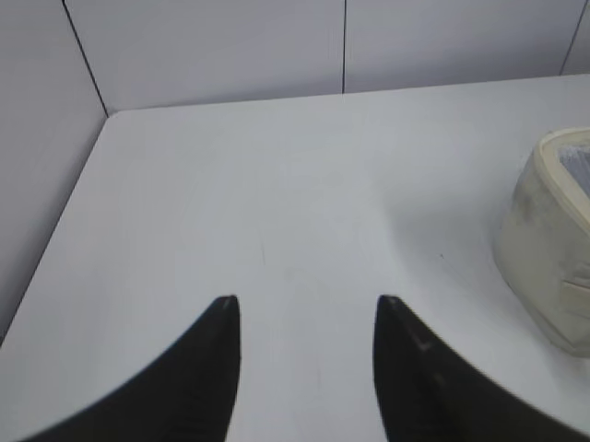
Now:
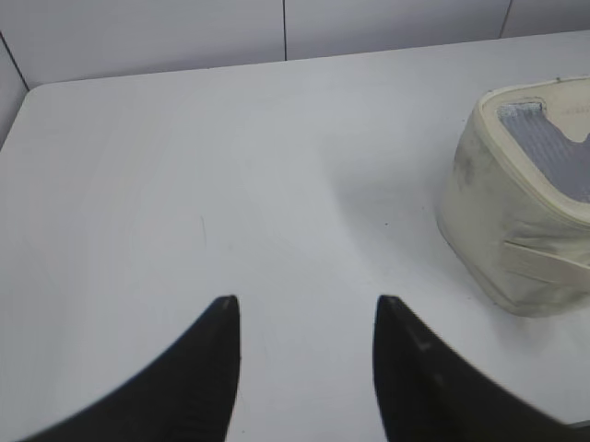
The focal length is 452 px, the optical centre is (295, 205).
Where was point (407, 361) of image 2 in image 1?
on the gripper
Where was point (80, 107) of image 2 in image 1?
[153, 133]
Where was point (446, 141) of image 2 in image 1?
[503, 176]
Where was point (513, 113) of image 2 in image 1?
[575, 155]
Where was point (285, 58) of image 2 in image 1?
[342, 91]
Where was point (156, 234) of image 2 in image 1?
[219, 254]
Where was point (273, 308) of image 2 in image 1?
[327, 332]
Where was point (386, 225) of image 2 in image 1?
[440, 257]
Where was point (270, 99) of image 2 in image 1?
[328, 130]
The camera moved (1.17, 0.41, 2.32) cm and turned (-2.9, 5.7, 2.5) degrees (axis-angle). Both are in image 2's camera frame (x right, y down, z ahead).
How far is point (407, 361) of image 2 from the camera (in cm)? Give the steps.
Same point in image 1: it moves with the camera, so can't triangulate
Depth: about 8.8 cm
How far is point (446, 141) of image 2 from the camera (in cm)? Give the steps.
Same point in image 1: (503, 176)
Lens distortion: small
Corrected for the turn = (503, 176) rotated by (2.9, -5.7, -2.5) degrees = (450, 147)
Shift in y = 147 - 141 = 6 px, too small to triangulate
Depth: about 57.2 cm
